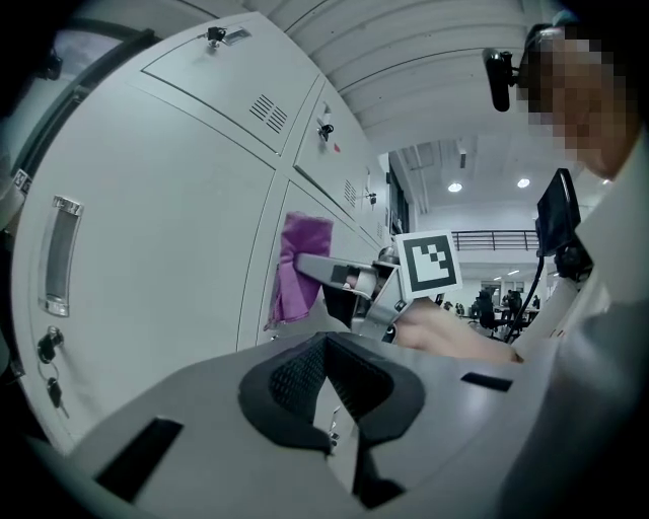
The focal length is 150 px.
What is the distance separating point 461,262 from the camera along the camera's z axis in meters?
4.659

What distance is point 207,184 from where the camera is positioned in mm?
148

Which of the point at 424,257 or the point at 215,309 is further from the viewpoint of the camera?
the point at 215,309

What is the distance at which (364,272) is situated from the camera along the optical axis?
16.2 cm

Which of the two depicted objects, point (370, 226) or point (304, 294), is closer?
point (304, 294)

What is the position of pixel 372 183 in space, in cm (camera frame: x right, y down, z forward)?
(20.0, -31.8, 60.3)

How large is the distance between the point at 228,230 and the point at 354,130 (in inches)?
23.27

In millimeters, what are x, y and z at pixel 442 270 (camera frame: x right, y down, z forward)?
(116, 12, 131)

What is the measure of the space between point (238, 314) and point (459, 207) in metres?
7.492

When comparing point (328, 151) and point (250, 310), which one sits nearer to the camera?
point (250, 310)

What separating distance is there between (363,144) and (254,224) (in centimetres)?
59.9

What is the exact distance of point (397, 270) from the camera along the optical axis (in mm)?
141

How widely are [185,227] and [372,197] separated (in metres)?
0.557

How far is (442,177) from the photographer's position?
163.63 inches

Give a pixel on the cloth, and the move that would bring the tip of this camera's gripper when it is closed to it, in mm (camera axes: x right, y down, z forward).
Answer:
(296,296), offset (-45, -5, 80)

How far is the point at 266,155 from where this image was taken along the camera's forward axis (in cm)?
21.2

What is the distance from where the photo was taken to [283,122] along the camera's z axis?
23.1cm

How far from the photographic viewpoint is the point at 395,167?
3.948 metres
